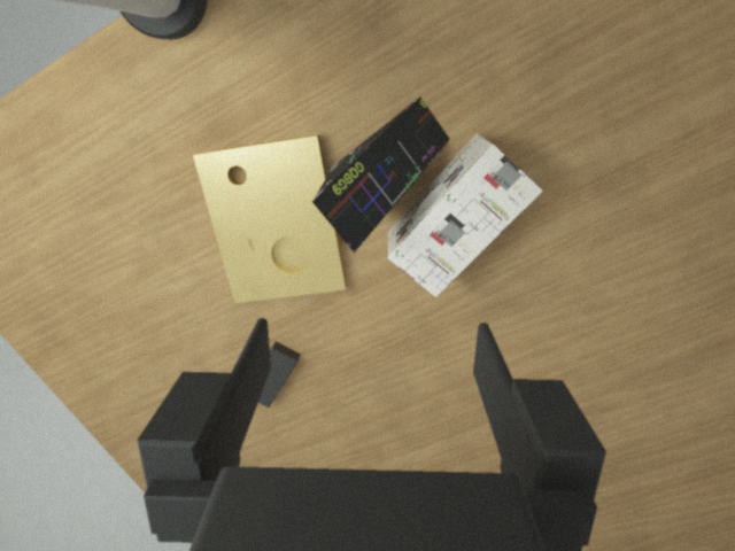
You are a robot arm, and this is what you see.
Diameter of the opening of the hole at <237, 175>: 1 inch
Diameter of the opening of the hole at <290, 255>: 2 inches
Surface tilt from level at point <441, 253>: 0°
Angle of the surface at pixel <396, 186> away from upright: 36°
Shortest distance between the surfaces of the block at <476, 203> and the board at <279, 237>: 2 inches
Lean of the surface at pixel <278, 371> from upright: 90°
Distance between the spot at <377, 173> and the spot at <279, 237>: 7 inches
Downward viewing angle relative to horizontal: 67°
